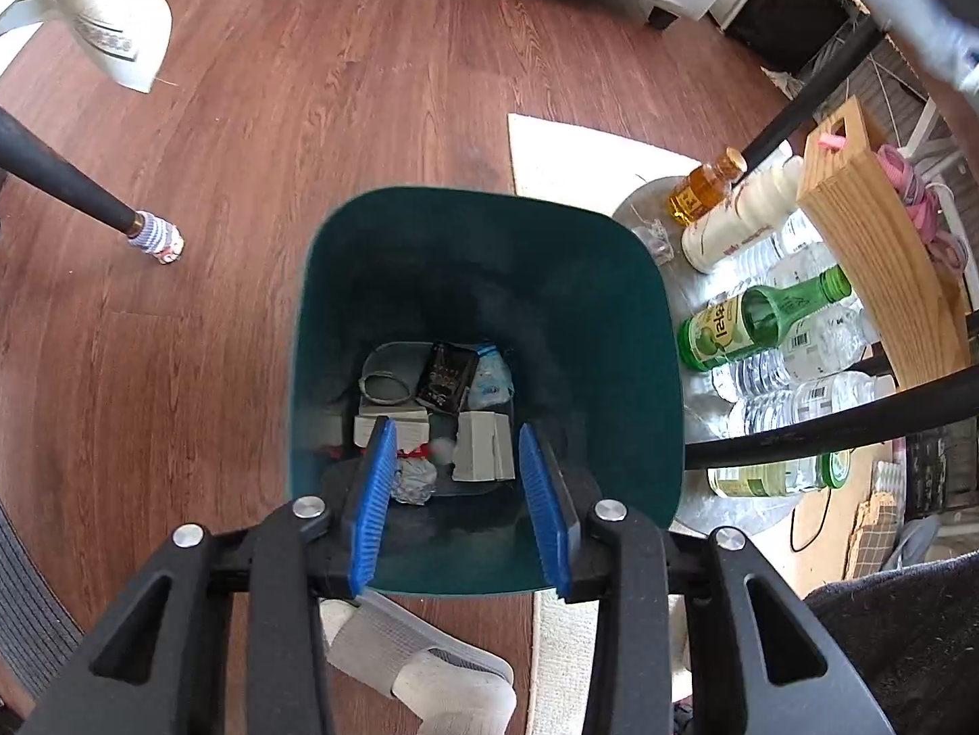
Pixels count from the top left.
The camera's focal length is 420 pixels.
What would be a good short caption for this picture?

Gripper poised above a waste bin

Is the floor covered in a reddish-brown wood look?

Yes, it is.

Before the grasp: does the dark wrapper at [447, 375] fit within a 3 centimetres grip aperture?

no

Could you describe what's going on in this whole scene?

A gripper with two blue-padded fingers is held over a dark green bin with a few bits of litter at the bottom. The bin stands on a reddish-brown wood-look floor, with a group of bottles on a round surface to the right. A foot in a light sock and slipper shows below the bin.

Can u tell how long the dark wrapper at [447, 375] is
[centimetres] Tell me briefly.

Best guess, 7.7 centimetres.

